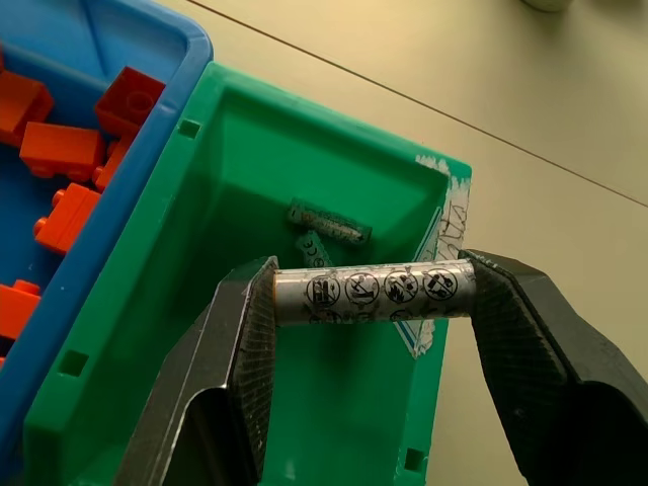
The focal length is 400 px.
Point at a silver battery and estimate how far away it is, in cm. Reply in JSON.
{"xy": [426, 289], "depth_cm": 9.5}
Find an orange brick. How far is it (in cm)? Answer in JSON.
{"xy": [55, 149], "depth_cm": 17.8}
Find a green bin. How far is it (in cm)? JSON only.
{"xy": [250, 147], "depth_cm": 17.7}
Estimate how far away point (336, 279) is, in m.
0.097
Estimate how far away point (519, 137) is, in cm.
29.6
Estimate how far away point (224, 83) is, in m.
0.149
